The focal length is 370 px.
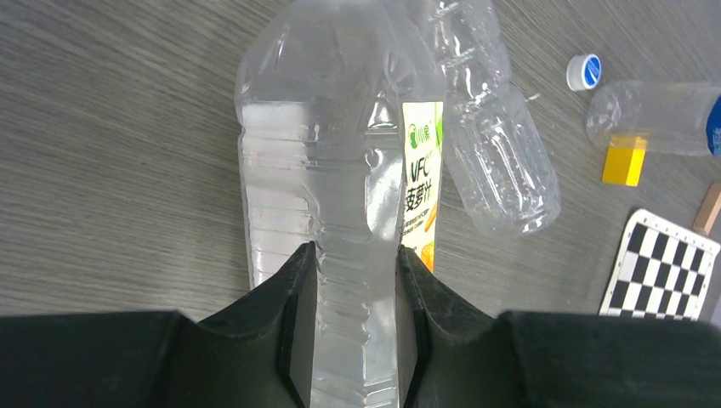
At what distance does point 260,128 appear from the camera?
13.2cm

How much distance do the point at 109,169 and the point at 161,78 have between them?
0.050m

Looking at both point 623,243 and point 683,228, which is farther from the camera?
point 683,228

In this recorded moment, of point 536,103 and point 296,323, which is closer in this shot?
point 296,323

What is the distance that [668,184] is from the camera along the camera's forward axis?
478 mm

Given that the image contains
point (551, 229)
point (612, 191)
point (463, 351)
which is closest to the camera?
point (463, 351)

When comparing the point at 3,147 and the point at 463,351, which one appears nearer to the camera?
the point at 463,351

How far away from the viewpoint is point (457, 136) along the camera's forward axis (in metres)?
0.221

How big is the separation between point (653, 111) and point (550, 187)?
15.7 centimetres

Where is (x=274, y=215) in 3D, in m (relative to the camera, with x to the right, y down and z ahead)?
(-0.034, 0.004, 0.146)

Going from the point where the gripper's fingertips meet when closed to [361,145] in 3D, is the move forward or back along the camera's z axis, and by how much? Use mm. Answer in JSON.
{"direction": "back", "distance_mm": 26}

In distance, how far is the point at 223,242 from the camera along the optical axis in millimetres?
207

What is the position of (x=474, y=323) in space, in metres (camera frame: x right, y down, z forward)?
(0.022, 0.023, 0.070)

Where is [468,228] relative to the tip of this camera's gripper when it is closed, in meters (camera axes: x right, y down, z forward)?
(0.093, 0.001, 0.156)

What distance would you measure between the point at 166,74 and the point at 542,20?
0.954 feet

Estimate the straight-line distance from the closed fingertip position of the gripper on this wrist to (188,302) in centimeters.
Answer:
11.3

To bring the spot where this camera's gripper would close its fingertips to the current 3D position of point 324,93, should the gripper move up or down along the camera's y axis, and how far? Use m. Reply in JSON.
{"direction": "up", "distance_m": 0.055}

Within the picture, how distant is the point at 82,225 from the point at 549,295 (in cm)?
40.3

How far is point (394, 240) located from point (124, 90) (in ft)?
0.475

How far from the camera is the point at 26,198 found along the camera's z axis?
0.527ft

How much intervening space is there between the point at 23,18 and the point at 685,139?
1.404 ft

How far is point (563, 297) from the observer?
40.0cm

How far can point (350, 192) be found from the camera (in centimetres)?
13.0

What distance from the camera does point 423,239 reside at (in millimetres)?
149

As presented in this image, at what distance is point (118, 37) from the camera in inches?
6.55

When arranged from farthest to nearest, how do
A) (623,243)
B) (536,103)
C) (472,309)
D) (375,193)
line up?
(623,243), (536,103), (375,193), (472,309)

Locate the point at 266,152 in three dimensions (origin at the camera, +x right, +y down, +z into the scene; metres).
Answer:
(-0.034, -0.019, 0.134)
